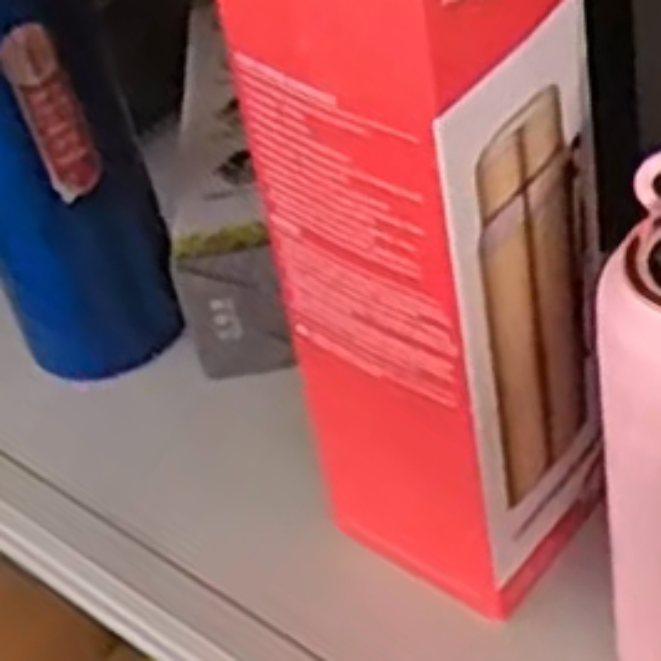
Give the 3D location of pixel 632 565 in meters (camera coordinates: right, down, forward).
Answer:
(0.099, 0.077, 0.467)

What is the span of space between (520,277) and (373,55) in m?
0.104

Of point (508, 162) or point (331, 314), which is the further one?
point (331, 314)

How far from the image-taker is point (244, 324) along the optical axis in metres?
0.679

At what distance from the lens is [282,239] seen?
1.601ft

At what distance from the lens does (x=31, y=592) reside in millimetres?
1027

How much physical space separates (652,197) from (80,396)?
1.710 feet

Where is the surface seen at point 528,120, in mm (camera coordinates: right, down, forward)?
(61, -65, 434)

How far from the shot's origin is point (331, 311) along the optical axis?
0.497 m

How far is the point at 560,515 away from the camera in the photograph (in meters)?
0.561

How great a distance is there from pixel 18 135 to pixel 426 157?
0.279 meters

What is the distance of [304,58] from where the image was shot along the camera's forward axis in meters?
0.417

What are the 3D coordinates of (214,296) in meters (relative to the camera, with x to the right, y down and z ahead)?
(-0.052, -0.016, 0.659)

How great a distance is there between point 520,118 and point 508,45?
2.7 centimetres

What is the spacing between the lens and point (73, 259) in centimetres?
67.5

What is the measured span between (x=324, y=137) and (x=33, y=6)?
0.725 ft

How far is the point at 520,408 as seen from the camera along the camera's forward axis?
50.1cm

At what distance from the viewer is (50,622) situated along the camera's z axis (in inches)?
41.27

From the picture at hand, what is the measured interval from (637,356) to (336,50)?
12.3 centimetres
